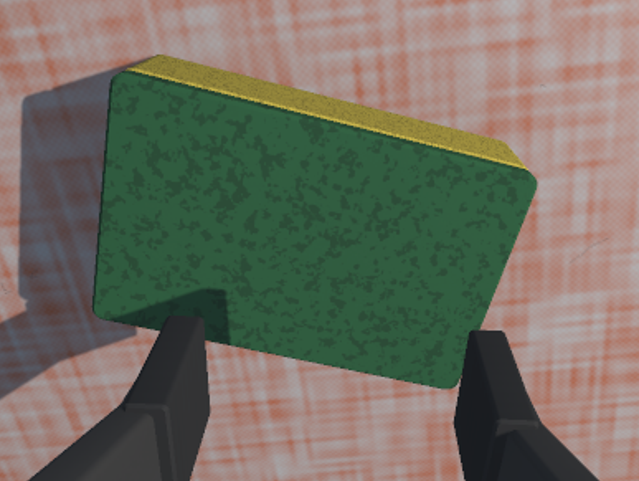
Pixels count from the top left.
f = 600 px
How far is the spot at (590,243) from where the picture was taken? Measure in centimetres. Round it.
19 centimetres.

Measure how far the spot at (492,195) and the sponge @ (301,222) are from each other. Measure in centimetres. Round it.
5 centimetres.

Camera-to-spot at (387,255) range? Measure in centimetres. Round it.
16 centimetres.

